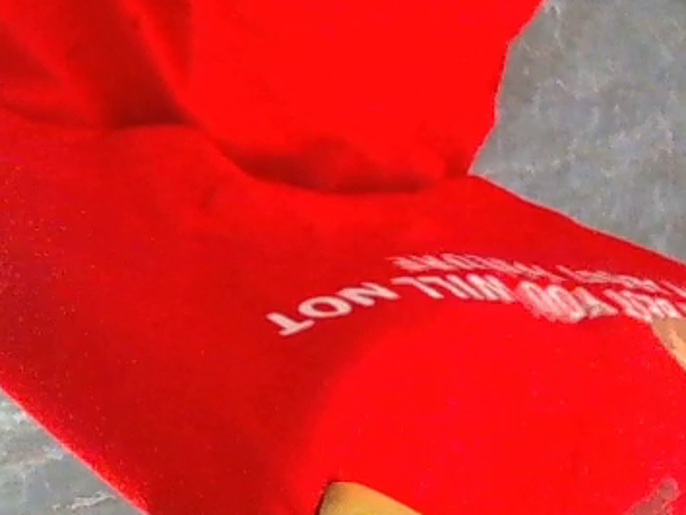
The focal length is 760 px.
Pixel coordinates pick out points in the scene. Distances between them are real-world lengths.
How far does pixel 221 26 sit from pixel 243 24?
0.01 meters

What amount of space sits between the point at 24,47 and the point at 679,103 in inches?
19.23

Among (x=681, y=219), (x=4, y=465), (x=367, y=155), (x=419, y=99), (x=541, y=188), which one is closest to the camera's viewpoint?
(x=4, y=465)

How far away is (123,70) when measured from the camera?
227 mm

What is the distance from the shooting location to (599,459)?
0.13m

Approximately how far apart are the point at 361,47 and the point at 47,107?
12.8 cm

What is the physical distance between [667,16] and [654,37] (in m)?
0.02

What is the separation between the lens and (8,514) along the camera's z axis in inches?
10.21

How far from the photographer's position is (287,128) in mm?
273

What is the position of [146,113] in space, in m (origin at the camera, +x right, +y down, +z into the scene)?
(-0.062, -0.045, 0.234)

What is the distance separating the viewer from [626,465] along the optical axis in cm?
13.1

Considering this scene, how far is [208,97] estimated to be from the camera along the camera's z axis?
24.5 cm

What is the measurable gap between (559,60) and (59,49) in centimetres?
30.4

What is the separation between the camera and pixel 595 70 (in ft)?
1.54

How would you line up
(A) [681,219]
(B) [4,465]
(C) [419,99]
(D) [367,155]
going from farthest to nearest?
(A) [681,219], (C) [419,99], (D) [367,155], (B) [4,465]

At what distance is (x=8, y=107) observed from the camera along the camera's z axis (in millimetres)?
211

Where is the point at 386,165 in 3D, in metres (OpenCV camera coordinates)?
(0.018, -0.038, 0.318)

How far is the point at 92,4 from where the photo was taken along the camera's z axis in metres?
0.21

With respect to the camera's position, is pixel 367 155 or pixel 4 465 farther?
pixel 367 155

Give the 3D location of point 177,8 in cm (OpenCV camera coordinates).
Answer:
(-5.0, -7.5, 22.7)

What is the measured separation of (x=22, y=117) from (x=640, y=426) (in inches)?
6.90

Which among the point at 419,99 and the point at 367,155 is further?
the point at 419,99

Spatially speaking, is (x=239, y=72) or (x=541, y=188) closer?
(x=239, y=72)
